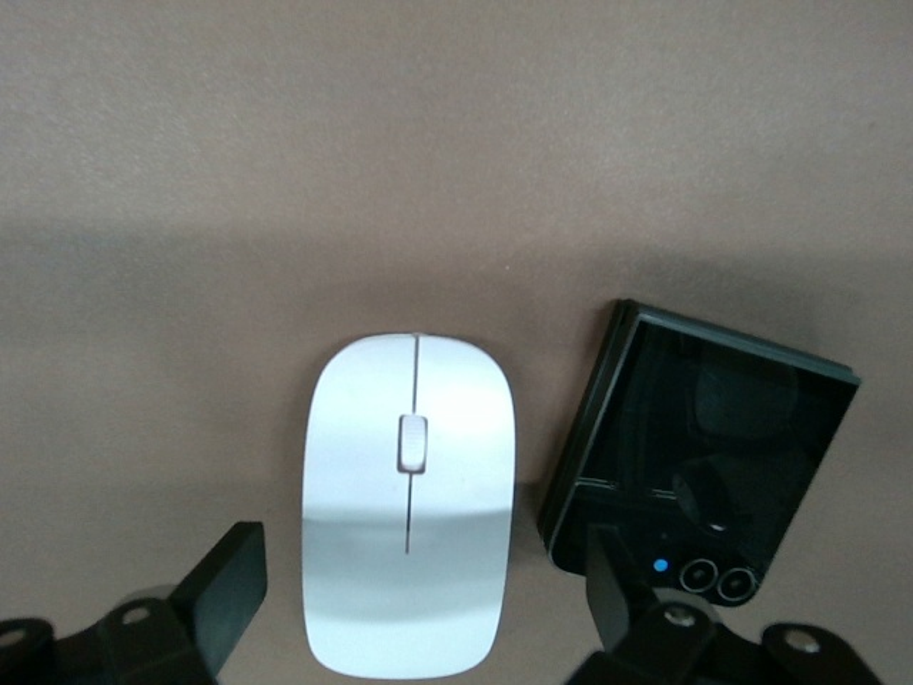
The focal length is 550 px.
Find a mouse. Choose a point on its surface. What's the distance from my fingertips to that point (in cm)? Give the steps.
Where the fingertips would meet: pixel (426, 557), depth ≈ 16.4 cm
Mouse: pixel (410, 438), depth ≈ 14.1 cm
Ahead = object depth - fingertip depth = 14.1 - 16.4 = -2.3 cm
Right of the fingertips ≈ -0.3 cm
Down from the fingertips ≈ -3.9 cm
Total distance = √(ahead² + right² + down²) = √((-2.3)² + (-0.3)² + (-3.9)²) = 4.5 cm
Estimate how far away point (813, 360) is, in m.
0.157
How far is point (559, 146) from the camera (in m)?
0.149
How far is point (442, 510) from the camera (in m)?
0.145
